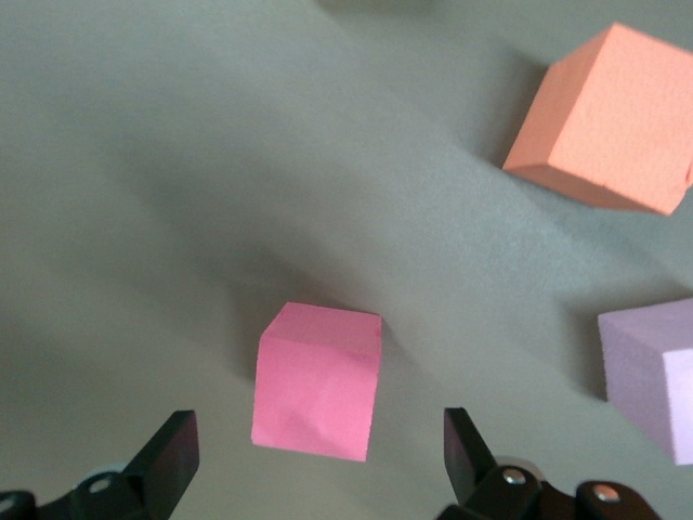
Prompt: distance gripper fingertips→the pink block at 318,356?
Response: I'd put it at 1.3 inches.

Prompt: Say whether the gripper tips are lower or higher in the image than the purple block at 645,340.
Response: In the image, the gripper tips appear lower than the purple block at 645,340.

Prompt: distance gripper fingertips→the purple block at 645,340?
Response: I'd put it at 6.6 inches.

